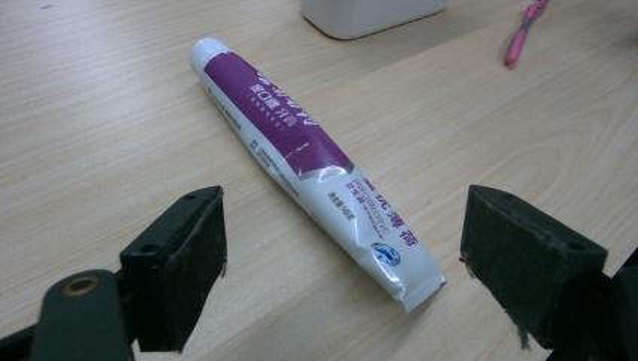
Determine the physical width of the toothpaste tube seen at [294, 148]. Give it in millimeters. It's about 33 mm across.
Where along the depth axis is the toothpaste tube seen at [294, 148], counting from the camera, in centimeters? Depth: 16.4 cm.
